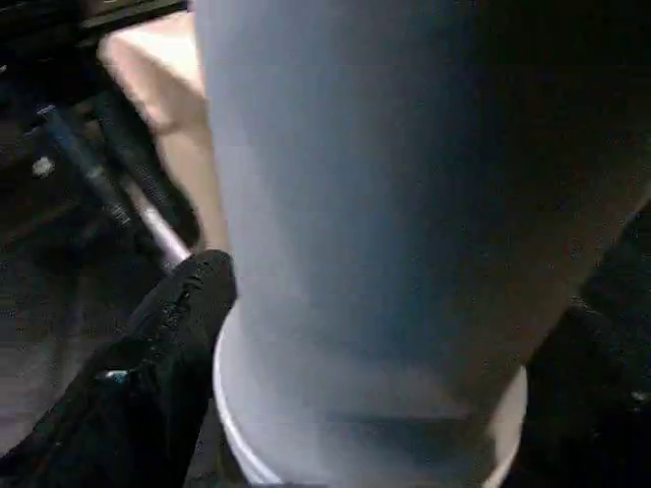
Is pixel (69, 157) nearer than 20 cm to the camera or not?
No.
